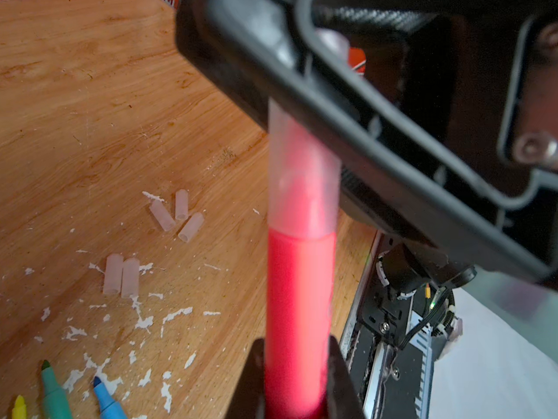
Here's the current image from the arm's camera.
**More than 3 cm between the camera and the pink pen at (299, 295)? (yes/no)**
yes

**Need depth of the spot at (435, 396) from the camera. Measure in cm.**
39.1 cm

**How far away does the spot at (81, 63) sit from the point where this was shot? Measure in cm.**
46.0 cm

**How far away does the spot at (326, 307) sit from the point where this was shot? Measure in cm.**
7.4 cm

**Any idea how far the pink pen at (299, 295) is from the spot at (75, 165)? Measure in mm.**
399 mm

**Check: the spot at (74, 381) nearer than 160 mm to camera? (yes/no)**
no

